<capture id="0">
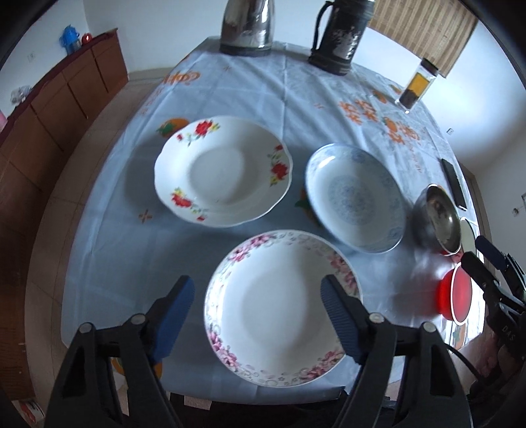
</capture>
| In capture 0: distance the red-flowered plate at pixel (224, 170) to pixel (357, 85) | 52 centimetres |
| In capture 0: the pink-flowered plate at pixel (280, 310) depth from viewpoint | 21 centimetres |
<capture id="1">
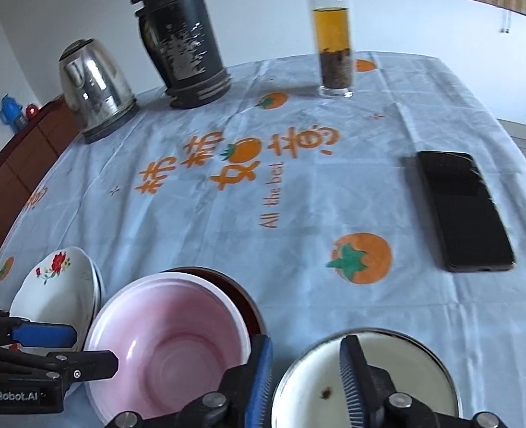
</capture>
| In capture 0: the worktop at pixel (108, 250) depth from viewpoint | 21 centimetres |
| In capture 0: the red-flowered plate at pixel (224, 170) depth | 27 centimetres |
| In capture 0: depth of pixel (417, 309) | 23 centimetres |
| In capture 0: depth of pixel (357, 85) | 44 centimetres |
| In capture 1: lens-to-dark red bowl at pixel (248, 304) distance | 17 centimetres |
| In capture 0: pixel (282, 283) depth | 22 centimetres |
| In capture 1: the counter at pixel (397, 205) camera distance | 27 centimetres |
